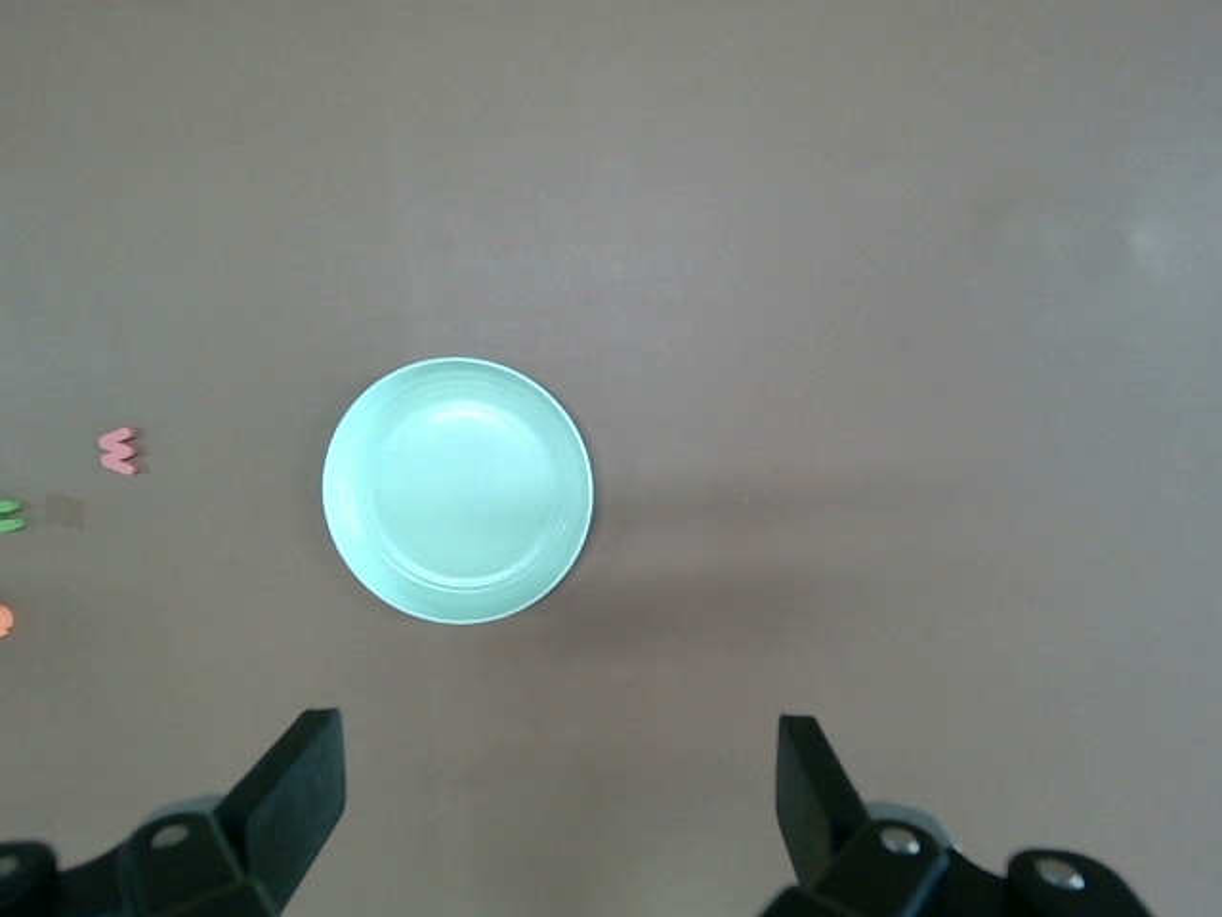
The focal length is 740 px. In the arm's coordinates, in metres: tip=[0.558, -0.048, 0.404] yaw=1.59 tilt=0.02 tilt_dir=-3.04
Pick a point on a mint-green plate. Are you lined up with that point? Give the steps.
Mint-green plate: at (455, 469)
Where the gripper would land: (597, 489)
Offset right in the picture ≈ -0.108 m
Offset up in the picture ≈ 0.018 m
Picture right, in the arm's axes = (cos(yaw), sin(yaw)) = (cos(1.59), sin(1.59)) = (-0.019, 1.000)
Picture up, in the arm's axes = (-sin(yaw), cos(yaw)) = (-1.000, -0.019)
Move = offset right * picture right + offset up * picture up = -0.108 * (-0.019, 1.000) + 0.018 * (-1.000, -0.019) = (-0.016, -0.108) m
New position = tip + move = (0.558, -0.048) + (-0.016, -0.108) = (0.542, -0.156) m
Distance to move = sqrt((-0.016)^2 + (-0.108)^2) = 0.109 m
Lined up (within 0.02 m)? 0.109 >= 0.02, so no
